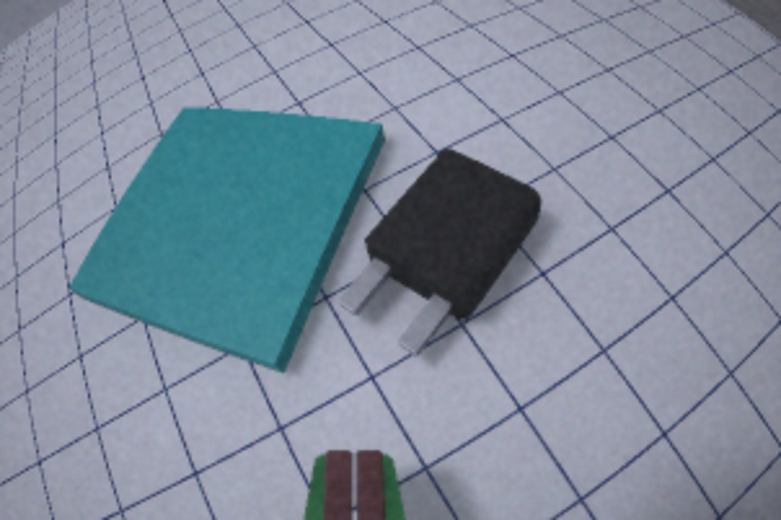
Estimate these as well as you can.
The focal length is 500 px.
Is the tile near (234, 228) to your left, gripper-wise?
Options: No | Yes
Yes

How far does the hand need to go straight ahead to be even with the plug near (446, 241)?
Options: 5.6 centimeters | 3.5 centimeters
5.6 centimeters

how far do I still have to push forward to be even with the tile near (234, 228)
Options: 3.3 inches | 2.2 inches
3.3 inches

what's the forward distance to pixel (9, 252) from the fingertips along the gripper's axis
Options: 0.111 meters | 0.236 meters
0.111 meters

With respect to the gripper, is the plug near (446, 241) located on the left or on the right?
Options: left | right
right

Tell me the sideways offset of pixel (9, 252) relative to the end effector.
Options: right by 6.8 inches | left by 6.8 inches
left by 6.8 inches

